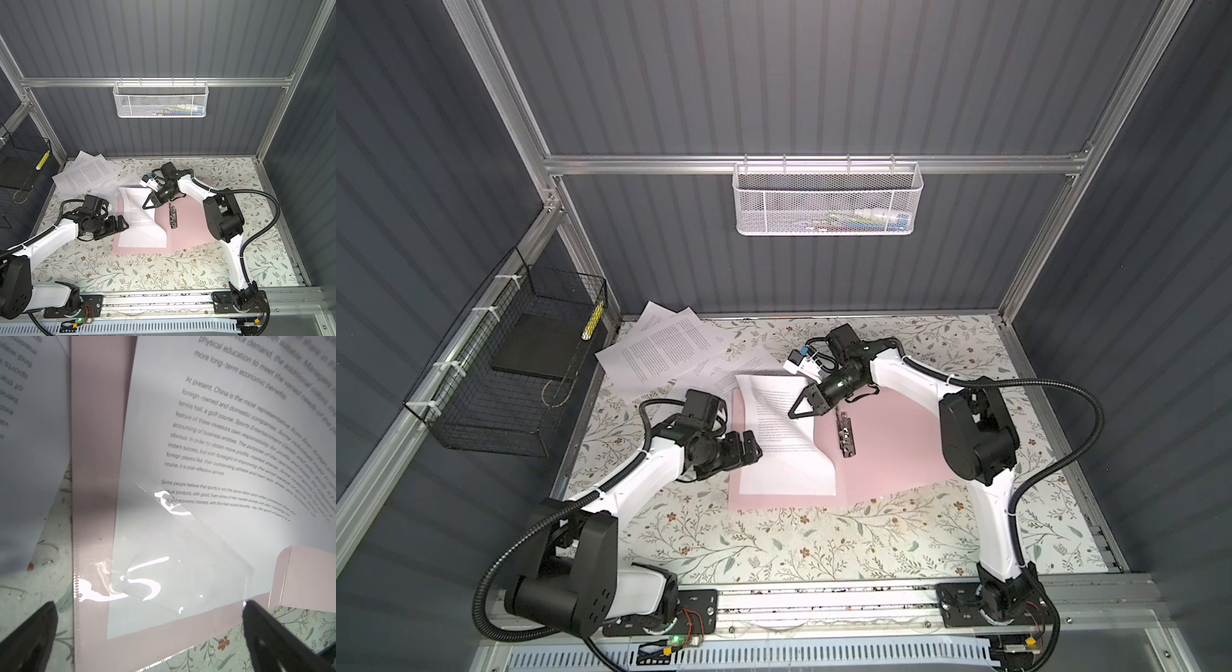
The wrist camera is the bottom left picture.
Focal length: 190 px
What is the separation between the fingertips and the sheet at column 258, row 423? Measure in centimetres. Measured at the fingertips, my distance to the sheet at column 258, row 423 is 14.9 cm.
